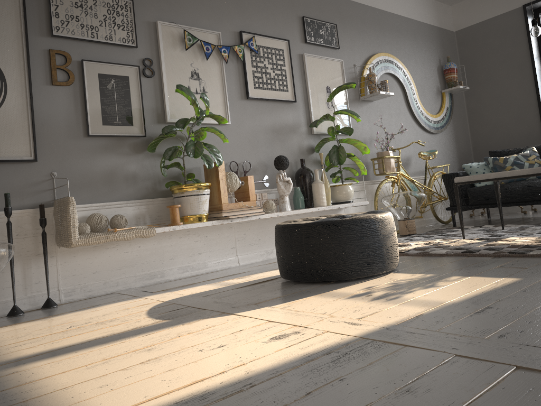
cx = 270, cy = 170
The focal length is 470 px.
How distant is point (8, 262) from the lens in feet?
8.14

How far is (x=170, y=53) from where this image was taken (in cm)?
362

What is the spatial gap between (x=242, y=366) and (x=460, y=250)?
7.05 ft

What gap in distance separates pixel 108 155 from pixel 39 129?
464 millimetres

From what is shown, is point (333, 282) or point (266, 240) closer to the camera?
point (333, 282)

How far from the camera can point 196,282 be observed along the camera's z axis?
3095 millimetres

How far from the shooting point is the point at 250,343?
1580mm

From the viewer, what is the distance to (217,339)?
1679 millimetres

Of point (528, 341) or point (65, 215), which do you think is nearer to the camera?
point (528, 341)

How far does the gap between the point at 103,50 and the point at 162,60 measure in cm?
45

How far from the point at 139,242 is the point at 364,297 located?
1799 millimetres

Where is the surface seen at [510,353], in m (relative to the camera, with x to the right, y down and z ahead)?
(0.63, 0.48, 1.22)

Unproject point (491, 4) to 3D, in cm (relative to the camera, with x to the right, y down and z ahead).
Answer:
(297, -224, 630)

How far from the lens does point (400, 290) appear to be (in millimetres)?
2147

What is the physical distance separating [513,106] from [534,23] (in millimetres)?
2973

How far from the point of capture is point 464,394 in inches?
40.2

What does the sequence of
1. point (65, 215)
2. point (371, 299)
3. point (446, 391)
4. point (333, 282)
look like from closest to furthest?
point (446, 391), point (371, 299), point (333, 282), point (65, 215)

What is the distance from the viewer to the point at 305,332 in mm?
1639

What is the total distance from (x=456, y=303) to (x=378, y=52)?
412 centimetres

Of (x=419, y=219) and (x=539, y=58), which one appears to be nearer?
(x=419, y=219)

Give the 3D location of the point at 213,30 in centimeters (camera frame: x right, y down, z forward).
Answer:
(-48, -119, 394)

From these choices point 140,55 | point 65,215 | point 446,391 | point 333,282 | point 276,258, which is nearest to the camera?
point 446,391

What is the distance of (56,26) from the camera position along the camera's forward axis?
10.1ft
